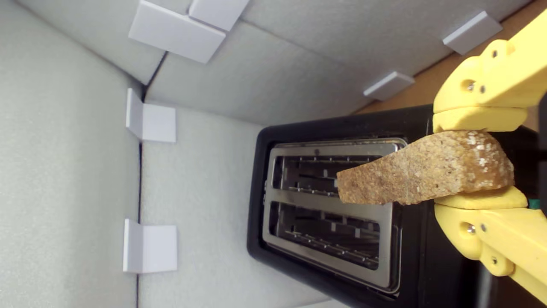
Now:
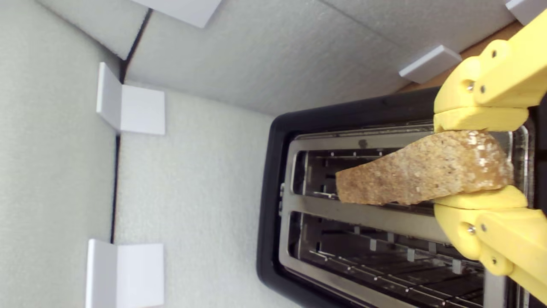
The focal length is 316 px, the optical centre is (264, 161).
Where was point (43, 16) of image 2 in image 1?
[88, 57]
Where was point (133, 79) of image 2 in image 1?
[151, 99]
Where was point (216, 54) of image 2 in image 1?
[216, 80]
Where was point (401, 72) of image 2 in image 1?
[365, 92]
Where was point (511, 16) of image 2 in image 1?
[449, 49]
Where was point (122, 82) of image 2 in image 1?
[143, 101]
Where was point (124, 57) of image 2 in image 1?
[145, 83]
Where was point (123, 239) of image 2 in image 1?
[146, 221]
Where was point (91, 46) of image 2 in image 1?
[121, 76]
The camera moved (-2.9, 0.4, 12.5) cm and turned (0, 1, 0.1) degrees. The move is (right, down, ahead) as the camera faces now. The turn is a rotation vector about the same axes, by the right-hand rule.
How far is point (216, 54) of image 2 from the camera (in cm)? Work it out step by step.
In image 1: (216, 80)
Lens distortion: small
Without the rotation = (216, 80) rotated by (0, -1, -0.1) degrees = (210, 80)
Parallax in y = 80 - 54 = 26 px
Pixels from centre = 80 - 161 = -81 px
Depth = (focal length * move down - pixels from centre * move ahead) / parallax = (316 * 0.4 - (-81) * 12.5) / 26 = (126.4 - (-1012.5)) / 26 = 1138.9 / 26 = 43.8 cm
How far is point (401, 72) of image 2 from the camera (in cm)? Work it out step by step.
In image 1: (365, 92)
Lens distortion: small
Without the rotation = (365, 92) rotated by (0, -1, -0.1) degrees = (359, 92)
Parallax in x = 359 - 401 = -42 px
Pixels from centre = 359 - 264 = 95 px
Depth = (focal length * move right - pixels from centre * move ahead) / parallax = (316 * (-2.9) - 95 * 12.5) / (-42) = (-916.4 - 1187.5) / (-42) = -2103.9 / (-42) = 50.1 cm
